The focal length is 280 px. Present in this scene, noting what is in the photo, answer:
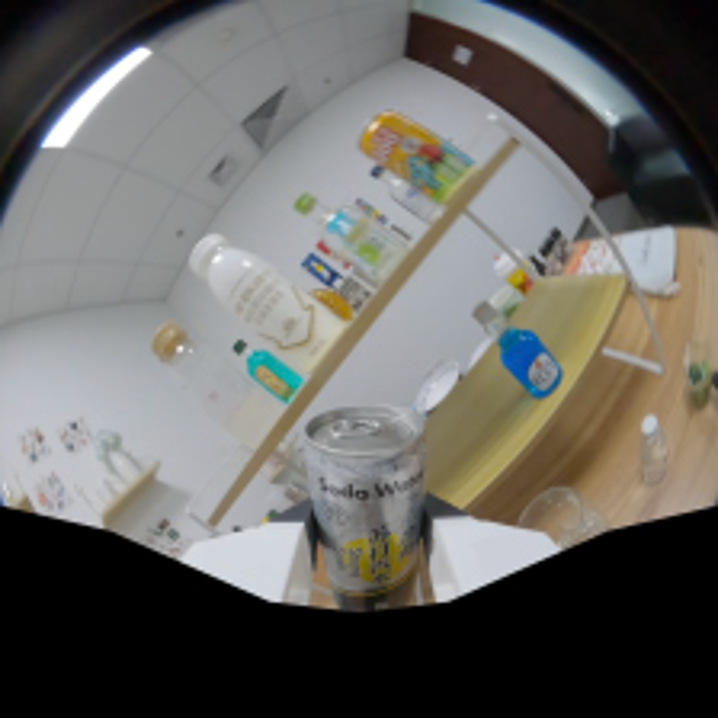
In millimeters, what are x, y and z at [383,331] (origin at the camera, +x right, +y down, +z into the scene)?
(173, -212, 2020)

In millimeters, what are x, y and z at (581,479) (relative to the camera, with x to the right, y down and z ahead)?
(274, 146, 236)

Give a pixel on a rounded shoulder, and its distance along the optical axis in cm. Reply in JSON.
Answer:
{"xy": [248, 293], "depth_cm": 19.1}

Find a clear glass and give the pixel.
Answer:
[559, 514]

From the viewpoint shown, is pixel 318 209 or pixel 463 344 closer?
pixel 318 209

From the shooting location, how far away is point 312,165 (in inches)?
70.18

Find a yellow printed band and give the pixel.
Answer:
(360, 562)

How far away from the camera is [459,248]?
6.139 feet

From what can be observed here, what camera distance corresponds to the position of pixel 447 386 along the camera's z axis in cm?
60.5

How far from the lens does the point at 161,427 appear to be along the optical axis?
1.09 m

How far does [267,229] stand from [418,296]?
1.25 meters

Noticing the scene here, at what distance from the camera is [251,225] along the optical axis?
74.75 inches

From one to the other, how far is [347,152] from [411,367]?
178.6 centimetres

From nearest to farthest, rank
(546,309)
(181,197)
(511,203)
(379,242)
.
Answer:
(379,242)
(546,309)
(181,197)
(511,203)

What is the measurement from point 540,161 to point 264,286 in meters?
2.89

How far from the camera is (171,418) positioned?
1.19 meters

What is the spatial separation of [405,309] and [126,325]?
200.0cm

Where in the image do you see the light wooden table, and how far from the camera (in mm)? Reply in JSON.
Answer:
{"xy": [530, 424], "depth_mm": 204}

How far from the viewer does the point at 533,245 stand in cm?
182.1

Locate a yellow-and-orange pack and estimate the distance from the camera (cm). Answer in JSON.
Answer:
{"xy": [408, 152], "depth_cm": 16.9}

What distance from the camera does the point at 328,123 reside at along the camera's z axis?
5.550ft

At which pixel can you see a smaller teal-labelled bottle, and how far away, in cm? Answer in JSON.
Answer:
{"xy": [274, 373], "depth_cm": 32.3}

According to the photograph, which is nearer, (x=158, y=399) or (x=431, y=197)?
(x=431, y=197)
